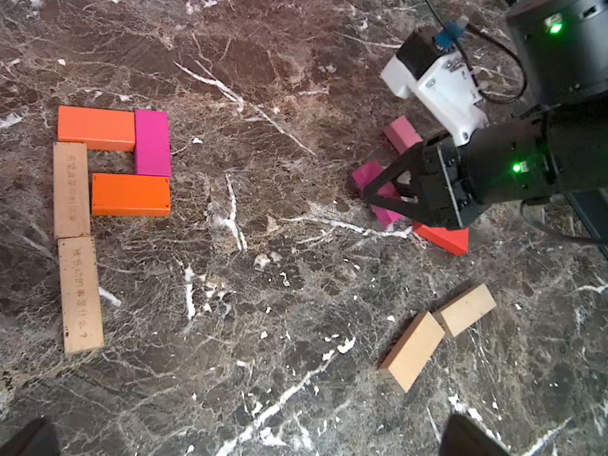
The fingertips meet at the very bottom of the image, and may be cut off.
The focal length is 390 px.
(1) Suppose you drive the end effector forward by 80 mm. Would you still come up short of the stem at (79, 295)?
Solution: Yes
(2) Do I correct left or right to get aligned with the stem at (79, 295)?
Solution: Left
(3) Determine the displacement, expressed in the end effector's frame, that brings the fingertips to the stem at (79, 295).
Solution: Left: 116 mm, down: 83 mm, forward: 159 mm
